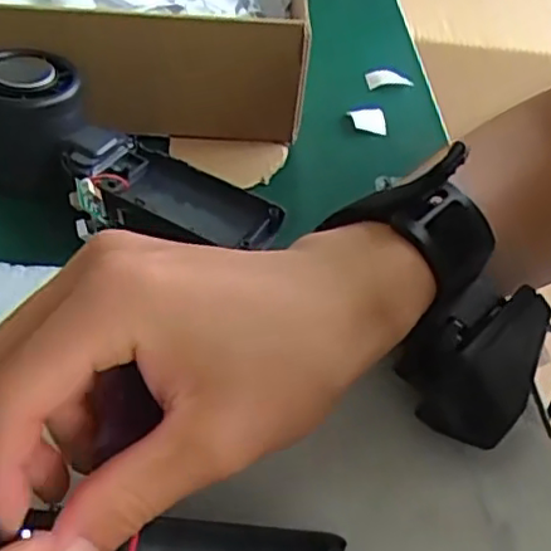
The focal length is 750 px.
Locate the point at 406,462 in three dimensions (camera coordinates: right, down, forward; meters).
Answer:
(0.045, 0.064, 0.263)

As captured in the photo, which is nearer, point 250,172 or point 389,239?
point 389,239

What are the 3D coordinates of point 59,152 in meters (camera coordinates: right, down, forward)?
(-0.104, -0.059, 0.354)

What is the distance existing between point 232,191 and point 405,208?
0.396 feet

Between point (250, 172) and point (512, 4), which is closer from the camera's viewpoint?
point (250, 172)

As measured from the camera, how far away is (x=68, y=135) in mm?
351

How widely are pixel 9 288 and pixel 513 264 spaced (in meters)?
0.21

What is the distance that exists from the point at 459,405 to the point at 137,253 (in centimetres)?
12.7

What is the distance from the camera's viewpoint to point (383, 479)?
25.7cm

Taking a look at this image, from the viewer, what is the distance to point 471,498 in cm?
25.7

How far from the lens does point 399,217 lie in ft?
0.85

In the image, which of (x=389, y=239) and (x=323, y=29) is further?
(x=323, y=29)

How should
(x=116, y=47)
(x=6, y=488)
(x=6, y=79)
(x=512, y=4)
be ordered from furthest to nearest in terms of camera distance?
(x=512, y=4), (x=116, y=47), (x=6, y=79), (x=6, y=488)

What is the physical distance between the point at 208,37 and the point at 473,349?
0.716 feet

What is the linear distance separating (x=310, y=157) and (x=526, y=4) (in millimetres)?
543

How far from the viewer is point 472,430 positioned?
0.26 meters

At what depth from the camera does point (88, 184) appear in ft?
1.06

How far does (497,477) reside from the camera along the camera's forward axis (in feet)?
0.86

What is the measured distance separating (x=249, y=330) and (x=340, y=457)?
0.08 m

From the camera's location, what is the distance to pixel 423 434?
0.27 metres

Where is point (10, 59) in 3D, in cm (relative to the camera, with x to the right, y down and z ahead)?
(-12.8, -10.5, 35.4)

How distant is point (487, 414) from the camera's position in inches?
10.13

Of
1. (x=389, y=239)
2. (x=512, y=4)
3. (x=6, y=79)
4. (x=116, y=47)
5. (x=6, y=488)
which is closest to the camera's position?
(x=6, y=488)
